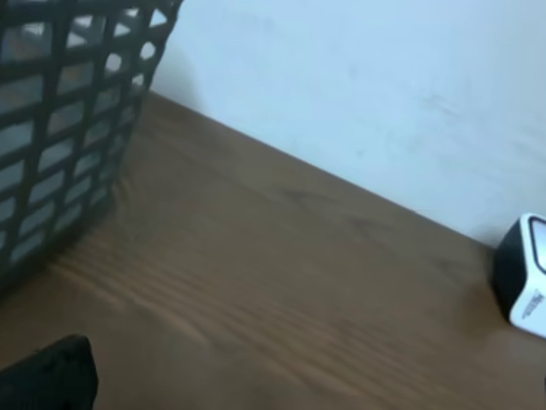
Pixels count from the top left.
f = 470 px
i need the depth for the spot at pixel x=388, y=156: Around 61.6cm.
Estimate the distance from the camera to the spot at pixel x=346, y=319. Maybe 41.5cm.
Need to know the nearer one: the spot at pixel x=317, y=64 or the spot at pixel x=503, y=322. The spot at pixel x=503, y=322, by the look of it.
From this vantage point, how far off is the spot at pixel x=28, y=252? 30.0cm from the camera.
